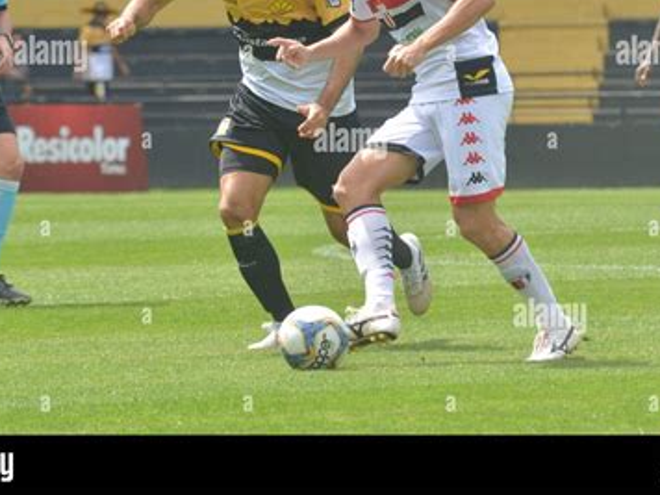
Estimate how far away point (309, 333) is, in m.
9.922
